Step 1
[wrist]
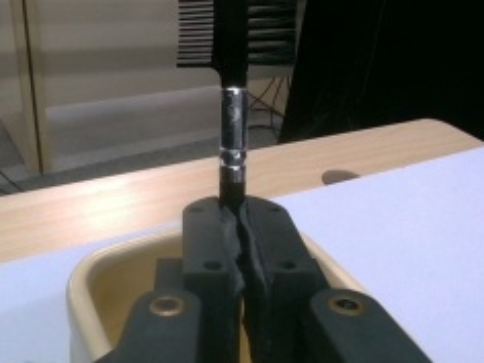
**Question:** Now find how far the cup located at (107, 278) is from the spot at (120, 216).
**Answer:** ~22.2 centimeters

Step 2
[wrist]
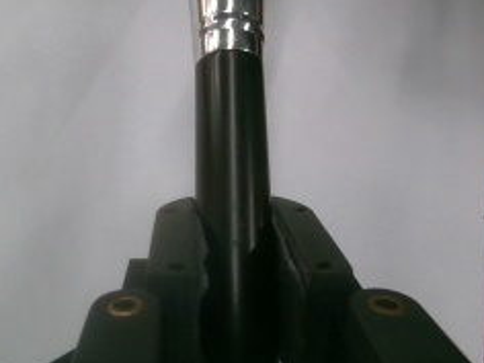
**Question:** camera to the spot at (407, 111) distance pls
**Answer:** ~22.9 centimeters

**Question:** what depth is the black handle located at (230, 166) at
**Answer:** ~8.8 centimeters

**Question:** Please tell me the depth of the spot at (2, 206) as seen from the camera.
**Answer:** ~14.9 centimeters

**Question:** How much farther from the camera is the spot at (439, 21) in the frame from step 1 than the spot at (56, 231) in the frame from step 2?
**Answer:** 104.4 centimeters

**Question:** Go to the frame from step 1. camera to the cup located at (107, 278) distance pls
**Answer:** ~13.1 centimeters

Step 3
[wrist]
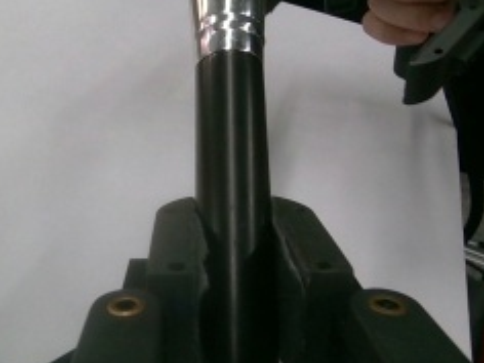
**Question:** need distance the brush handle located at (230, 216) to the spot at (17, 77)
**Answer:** ~27.1 centimeters

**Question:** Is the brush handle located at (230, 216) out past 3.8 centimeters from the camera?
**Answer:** yes

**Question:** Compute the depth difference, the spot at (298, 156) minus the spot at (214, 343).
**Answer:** ~21.9 centimeters

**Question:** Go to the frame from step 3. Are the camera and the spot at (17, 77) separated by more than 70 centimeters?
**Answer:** no

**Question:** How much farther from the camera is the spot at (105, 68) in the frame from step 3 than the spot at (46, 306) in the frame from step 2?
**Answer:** 19.7 centimeters

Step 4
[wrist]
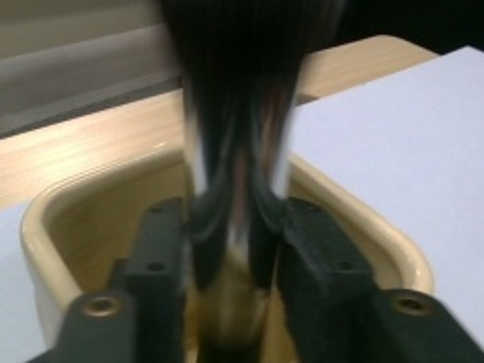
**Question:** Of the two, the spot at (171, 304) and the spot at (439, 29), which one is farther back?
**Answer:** the spot at (439, 29)

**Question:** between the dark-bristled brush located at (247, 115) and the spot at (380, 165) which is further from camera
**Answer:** the spot at (380, 165)

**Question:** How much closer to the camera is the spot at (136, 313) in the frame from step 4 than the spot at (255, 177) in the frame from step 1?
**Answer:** 36.3 centimeters

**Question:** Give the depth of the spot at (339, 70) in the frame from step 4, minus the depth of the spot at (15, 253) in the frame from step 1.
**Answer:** 21.5 centimeters

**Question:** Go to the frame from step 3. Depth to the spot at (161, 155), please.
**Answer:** ~26.8 centimeters

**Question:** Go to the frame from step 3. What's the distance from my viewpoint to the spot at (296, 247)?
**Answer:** ~8.3 centimeters

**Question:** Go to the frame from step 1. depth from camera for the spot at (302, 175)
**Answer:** ~44.6 centimeters

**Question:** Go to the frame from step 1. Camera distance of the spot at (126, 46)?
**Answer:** ~139.2 centimeters

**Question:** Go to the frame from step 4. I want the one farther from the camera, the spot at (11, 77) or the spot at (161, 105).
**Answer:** the spot at (11, 77)

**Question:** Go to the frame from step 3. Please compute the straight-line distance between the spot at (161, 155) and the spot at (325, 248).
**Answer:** ~19.8 centimeters

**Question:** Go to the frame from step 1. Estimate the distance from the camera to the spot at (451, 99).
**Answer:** ~120.1 centimeters

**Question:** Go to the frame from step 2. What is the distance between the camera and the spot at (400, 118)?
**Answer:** ~22.6 centimeters

